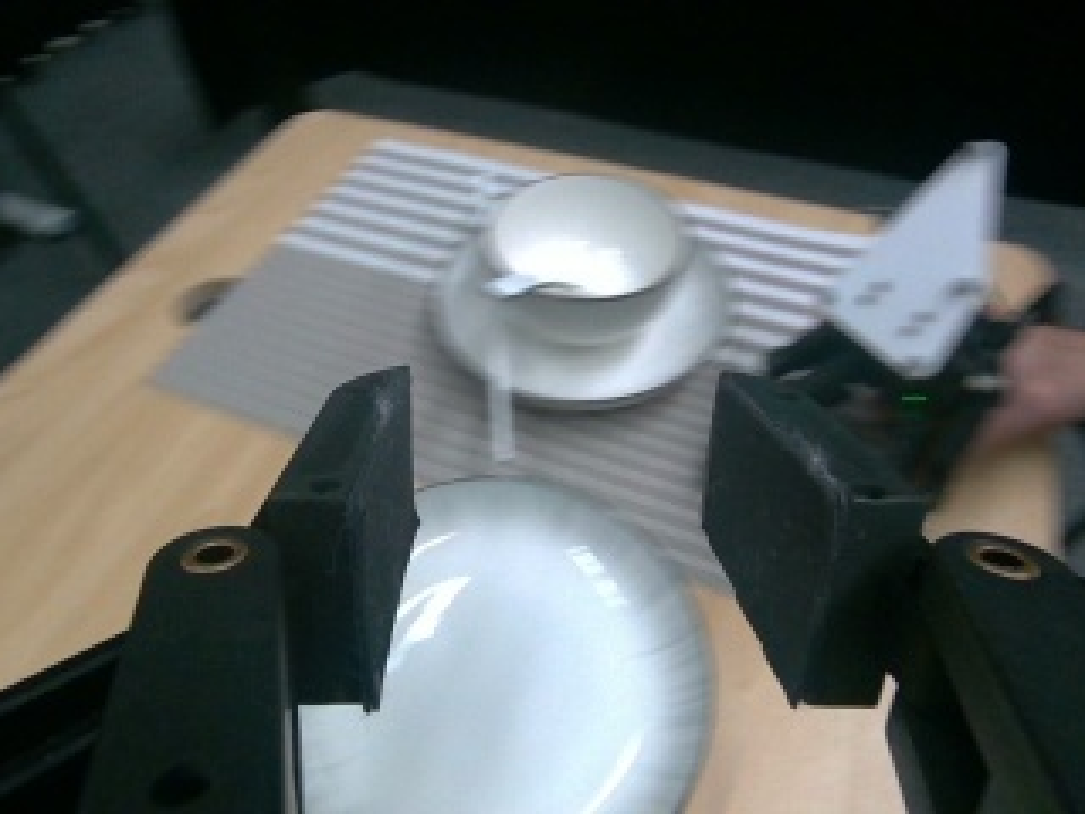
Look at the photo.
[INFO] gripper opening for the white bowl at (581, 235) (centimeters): 11.3
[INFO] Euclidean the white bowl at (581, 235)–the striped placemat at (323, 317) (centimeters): 17.7
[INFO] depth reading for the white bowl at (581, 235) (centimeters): 45.7
